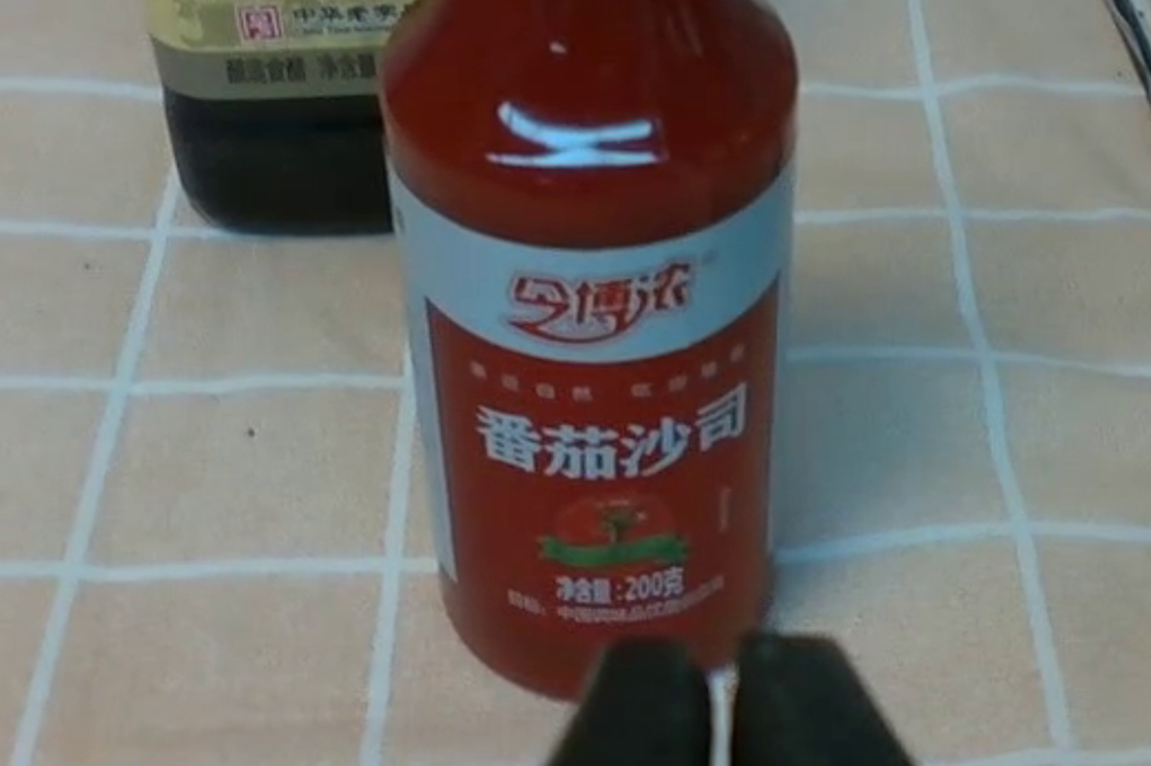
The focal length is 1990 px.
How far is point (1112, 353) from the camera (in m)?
0.335
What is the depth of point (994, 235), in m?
0.358
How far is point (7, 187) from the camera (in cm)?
36.4
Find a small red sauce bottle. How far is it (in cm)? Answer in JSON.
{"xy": [587, 58], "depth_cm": 20.7}
